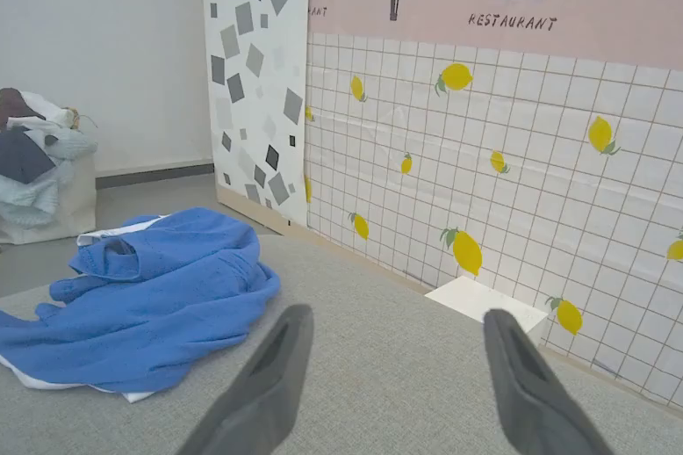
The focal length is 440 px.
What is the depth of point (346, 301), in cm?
44.2
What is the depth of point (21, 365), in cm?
31.0
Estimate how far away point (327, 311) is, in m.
0.42
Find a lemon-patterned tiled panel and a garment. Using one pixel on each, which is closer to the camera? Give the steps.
Lemon-patterned tiled panel: at (611, 184), depth: about 75.3 cm
Garment: at (136, 303), depth: about 32.7 cm
Compare the depths: 32.7 < 75.3
Closer: garment
